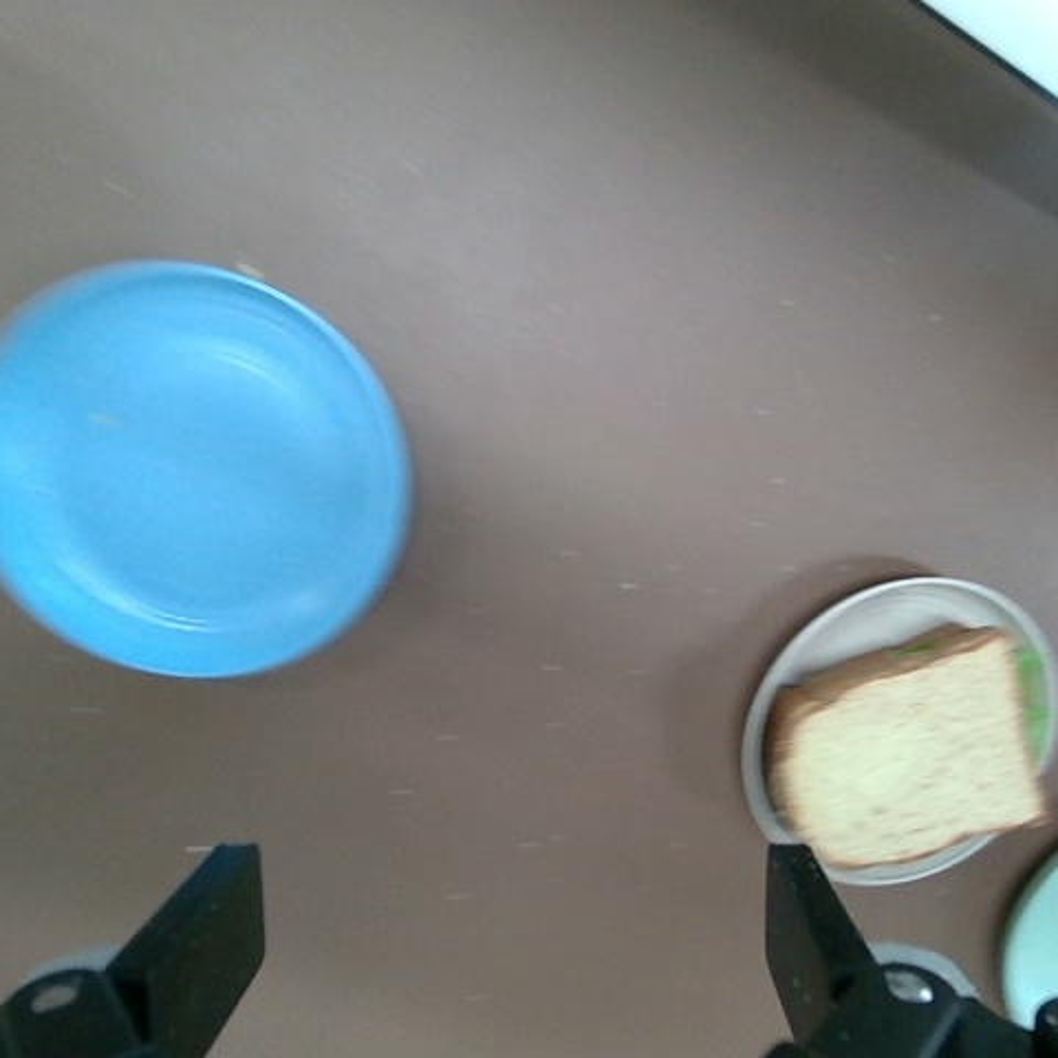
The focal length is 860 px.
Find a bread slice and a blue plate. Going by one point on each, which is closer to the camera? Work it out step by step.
Bread slice: at (900, 754), depth ≈ 50.2 cm
Blue plate: at (184, 474), depth ≈ 41.7 cm
Depths: 41.7 < 50.2
Answer: blue plate
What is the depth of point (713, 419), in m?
0.467
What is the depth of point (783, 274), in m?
0.454
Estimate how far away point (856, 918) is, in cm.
56.6
